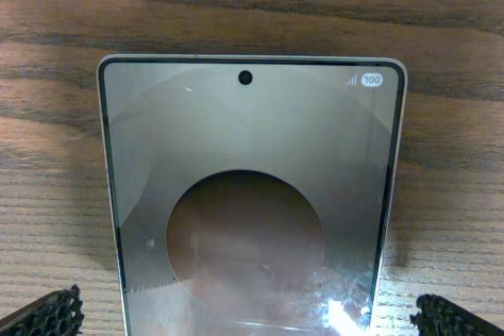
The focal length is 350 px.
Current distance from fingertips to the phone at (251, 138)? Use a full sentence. Measured at the fingertips, my distance to the phone at (251, 138) is 0.048 m.
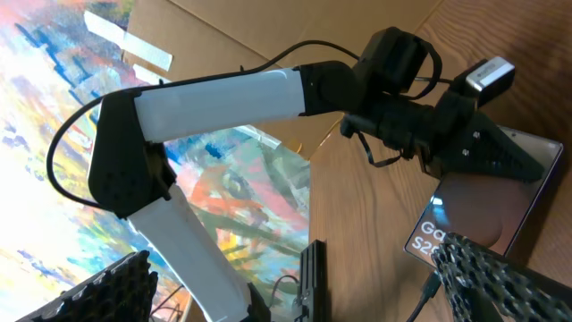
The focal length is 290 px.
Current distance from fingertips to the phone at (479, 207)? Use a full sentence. Measured at the fingertips, my distance to the phone at (479, 207) is 0.274 m.
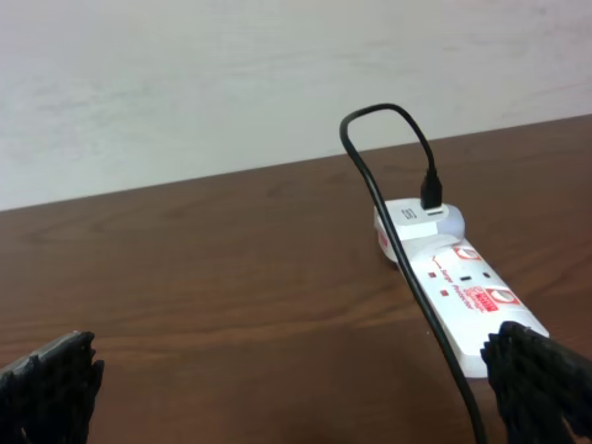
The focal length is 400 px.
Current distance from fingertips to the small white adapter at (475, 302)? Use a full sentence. Measured at the fingertips, my distance to the small white adapter at (475, 302) is 0.241 m.
